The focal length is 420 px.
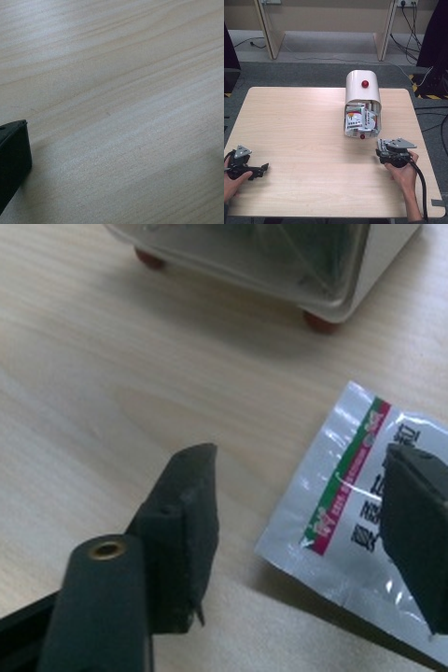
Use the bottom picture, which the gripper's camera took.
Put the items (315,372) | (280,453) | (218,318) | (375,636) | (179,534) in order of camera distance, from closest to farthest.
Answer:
(179,534) < (375,636) < (280,453) < (315,372) < (218,318)

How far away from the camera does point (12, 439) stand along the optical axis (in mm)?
152

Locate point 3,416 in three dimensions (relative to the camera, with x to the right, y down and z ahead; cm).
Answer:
(-7.9, -1.1, 15.8)

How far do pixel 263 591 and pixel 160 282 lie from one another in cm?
15.2

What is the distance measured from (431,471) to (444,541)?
0.71 inches

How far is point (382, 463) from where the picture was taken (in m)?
0.12

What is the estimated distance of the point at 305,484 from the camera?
12.0 centimetres

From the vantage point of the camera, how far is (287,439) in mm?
146

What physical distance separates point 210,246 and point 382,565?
0.13 meters

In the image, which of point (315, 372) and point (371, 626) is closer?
point (371, 626)

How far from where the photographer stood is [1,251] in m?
0.22

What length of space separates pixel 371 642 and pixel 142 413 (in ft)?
0.34

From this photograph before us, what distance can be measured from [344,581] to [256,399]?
0.07 metres

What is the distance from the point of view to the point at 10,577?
123 mm

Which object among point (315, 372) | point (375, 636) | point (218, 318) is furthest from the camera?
point (218, 318)

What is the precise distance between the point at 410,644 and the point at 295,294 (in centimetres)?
11.8

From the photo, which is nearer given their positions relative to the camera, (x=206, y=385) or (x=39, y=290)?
(x=206, y=385)

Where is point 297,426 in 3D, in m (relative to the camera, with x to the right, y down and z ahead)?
(0.027, -0.008, 0.149)

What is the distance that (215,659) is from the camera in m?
0.11

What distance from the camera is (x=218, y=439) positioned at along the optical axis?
0.484 feet

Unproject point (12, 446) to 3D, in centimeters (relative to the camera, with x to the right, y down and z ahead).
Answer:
(-7.2, -0.1, 15.0)

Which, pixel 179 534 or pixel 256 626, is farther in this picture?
pixel 256 626

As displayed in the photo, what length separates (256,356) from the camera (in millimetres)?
171
